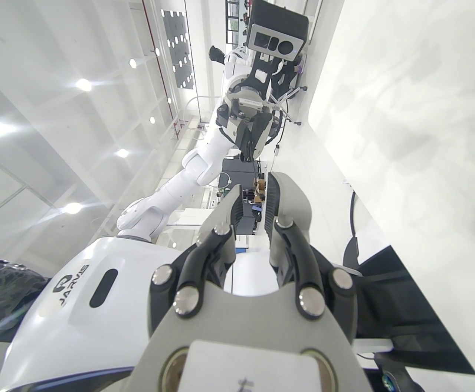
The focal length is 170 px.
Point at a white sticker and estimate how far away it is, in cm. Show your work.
Pixel: (213, 366)
Endpoints: (184, 366), (317, 366)
Span in the image = 317 - 184 = 133 px
Real span ≈ 3.5 cm
Distance from the camera = focal length * real span / span in the image = 170 * 3.5 / 133 = 4.5 cm
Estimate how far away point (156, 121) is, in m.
6.126
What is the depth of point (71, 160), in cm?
382.1
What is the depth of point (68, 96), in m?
3.638
